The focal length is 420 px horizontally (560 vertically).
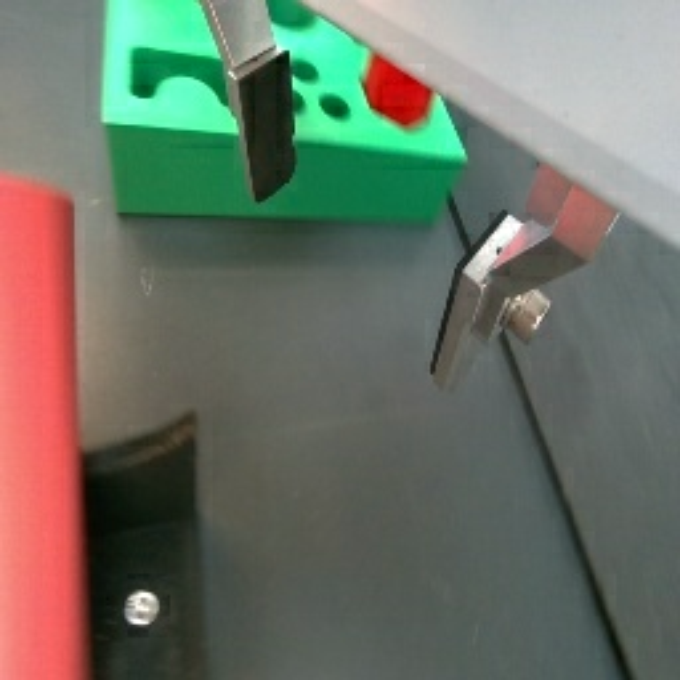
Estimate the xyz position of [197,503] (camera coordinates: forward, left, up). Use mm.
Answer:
(194, 63, -58)

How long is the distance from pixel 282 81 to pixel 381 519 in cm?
16.1

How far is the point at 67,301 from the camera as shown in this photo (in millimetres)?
111

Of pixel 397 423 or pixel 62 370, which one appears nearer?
pixel 62 370

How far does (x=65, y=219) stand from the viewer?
0.110 metres

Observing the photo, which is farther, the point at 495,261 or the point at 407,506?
the point at 407,506

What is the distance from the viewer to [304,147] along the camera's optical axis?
0.253m

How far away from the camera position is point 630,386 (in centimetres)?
23.9

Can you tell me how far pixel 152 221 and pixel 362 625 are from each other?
0.209 m

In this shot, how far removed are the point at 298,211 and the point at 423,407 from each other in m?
0.129

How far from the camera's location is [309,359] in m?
0.244

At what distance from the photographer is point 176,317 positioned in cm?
23.2

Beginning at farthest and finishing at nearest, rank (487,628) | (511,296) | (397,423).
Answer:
(397,423) → (487,628) → (511,296)

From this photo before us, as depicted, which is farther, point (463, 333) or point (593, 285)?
point (593, 285)

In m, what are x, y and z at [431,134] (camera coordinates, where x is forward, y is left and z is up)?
(0.291, -0.070, 0.109)

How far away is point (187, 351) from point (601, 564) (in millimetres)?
244

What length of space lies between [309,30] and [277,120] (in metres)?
0.196

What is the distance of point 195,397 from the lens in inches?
8.48

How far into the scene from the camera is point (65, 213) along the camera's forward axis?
0.110 meters

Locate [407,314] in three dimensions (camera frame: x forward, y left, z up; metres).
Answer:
(0.281, -0.051, 0.013)

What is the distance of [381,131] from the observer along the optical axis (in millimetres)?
275

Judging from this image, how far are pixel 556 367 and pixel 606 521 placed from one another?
7.2cm

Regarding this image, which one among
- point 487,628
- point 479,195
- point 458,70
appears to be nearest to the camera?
point 458,70
